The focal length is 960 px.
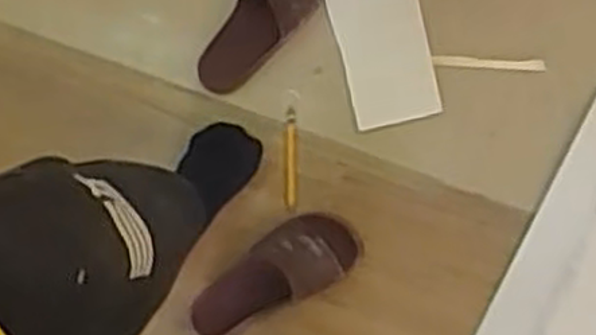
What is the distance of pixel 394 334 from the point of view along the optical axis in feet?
4.06

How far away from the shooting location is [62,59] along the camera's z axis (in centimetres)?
137.8

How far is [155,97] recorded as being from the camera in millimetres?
1340

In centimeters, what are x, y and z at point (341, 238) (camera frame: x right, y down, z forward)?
(5.7, 9.3, 125.4)

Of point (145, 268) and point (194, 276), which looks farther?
point (194, 276)

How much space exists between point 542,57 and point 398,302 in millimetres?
379

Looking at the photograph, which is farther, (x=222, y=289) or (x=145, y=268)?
(x=222, y=289)

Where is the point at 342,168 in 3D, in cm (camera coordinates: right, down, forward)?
(6.0, 0.2, 128.8)

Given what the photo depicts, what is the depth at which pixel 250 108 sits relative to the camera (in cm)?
131.5

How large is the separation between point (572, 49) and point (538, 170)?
6.80 inches

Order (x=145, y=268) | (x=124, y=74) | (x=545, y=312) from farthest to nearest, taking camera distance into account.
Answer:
1. (x=124, y=74)
2. (x=545, y=312)
3. (x=145, y=268)

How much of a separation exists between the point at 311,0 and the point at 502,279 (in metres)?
0.45

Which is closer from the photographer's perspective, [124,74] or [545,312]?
[545,312]

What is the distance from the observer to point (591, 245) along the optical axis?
119.9 centimetres

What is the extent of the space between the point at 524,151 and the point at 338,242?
0.892ft

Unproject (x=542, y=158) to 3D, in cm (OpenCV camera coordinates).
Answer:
(32.1, -1.2, 123.4)

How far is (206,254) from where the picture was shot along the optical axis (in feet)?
4.18

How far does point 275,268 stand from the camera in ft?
4.17

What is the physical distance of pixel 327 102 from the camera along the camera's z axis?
1.30 meters

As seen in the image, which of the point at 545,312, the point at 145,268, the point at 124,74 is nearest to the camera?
the point at 145,268

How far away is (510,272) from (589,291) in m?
0.10

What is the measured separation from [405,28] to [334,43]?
0.10 m

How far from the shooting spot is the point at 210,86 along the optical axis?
4.346ft
